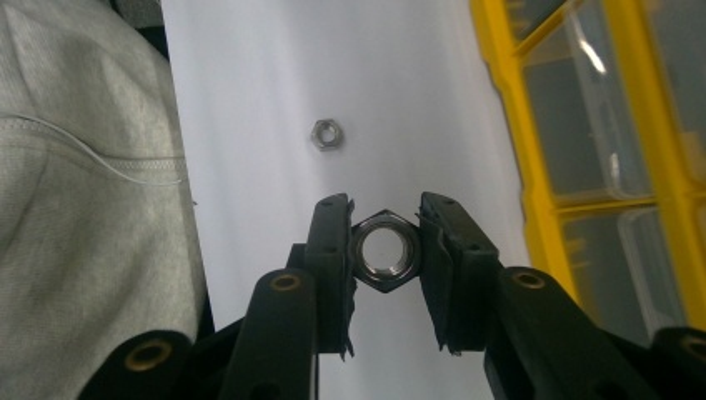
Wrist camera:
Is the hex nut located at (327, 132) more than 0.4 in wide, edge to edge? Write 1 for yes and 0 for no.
1
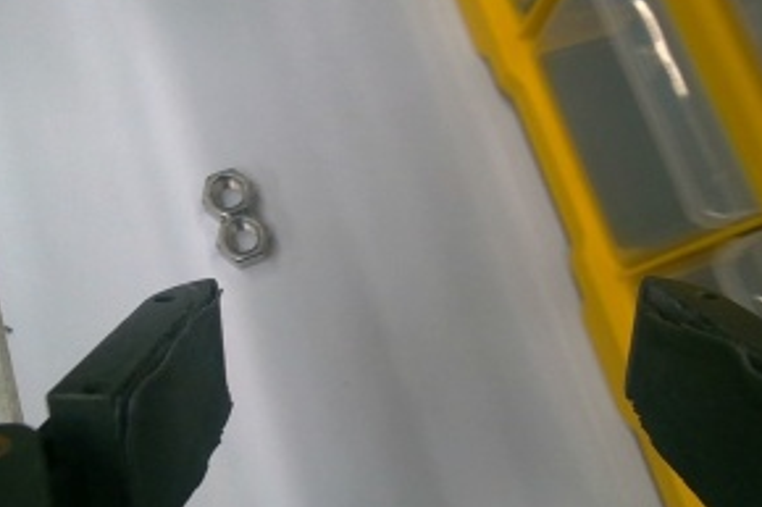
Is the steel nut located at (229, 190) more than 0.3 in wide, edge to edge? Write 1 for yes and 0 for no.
1
